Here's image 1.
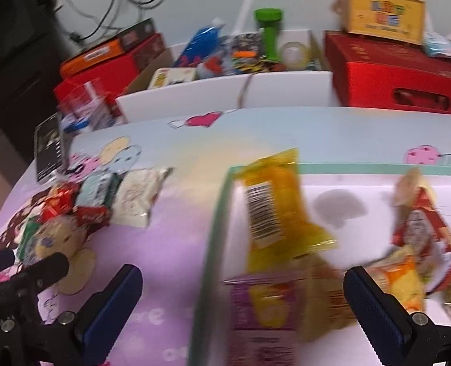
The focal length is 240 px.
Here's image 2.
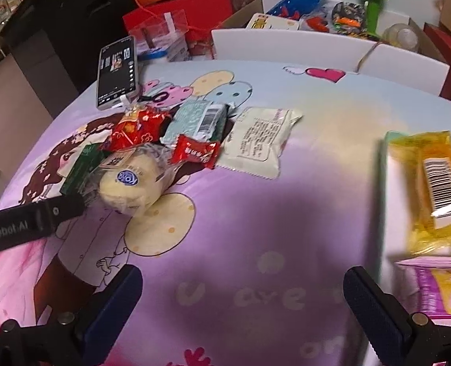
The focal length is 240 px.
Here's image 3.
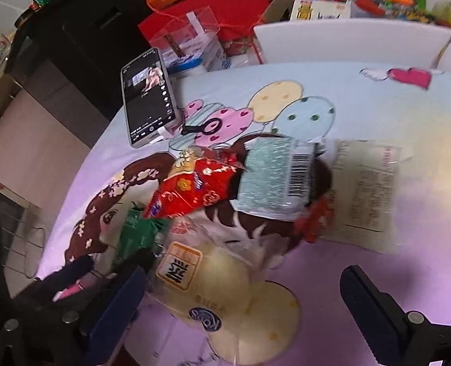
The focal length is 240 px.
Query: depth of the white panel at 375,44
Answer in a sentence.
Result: From where the picture was taken, the white panel at 375,44 is about 228 millimetres away.
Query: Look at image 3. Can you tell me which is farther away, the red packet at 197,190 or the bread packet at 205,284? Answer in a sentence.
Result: Looking at the red packet at 197,190 and the bread packet at 205,284, the one further back is the red packet.
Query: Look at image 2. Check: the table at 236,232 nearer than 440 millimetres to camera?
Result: yes
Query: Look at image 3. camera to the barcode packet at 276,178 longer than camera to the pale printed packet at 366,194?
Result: yes
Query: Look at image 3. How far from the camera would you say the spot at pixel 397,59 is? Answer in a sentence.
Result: Seen from the camera, the spot at pixel 397,59 lies at a depth of 225 millimetres.
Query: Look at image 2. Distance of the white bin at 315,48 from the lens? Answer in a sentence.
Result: The range from the camera to the white bin at 315,48 is 323 millimetres.
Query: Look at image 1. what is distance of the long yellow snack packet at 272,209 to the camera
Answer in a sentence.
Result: The image puts the long yellow snack packet at 272,209 at a depth of 183 millimetres.
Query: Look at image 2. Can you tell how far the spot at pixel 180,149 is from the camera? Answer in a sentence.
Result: The camera sees the spot at pixel 180,149 at a depth of 207 millimetres.
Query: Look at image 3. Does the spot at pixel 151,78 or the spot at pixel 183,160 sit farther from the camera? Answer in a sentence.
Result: Comparing the spot at pixel 183,160 and the spot at pixel 151,78, the more distant object is the spot at pixel 151,78.
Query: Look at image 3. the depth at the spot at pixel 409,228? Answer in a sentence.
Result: The spot at pixel 409,228 appears at a camera distance of 130 millimetres.
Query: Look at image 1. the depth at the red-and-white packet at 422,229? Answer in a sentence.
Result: By my estimate, the red-and-white packet at 422,229 is 145 millimetres from the camera.
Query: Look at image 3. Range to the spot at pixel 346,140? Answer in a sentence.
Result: The depth at the spot at pixel 346,140 is 184 millimetres.
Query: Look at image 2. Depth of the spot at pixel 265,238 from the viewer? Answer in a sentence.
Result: The depth at the spot at pixel 265,238 is 180 millimetres.
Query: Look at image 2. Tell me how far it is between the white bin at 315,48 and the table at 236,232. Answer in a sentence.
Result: From the white bin at 315,48 to the table at 236,232 it is 317 millimetres.
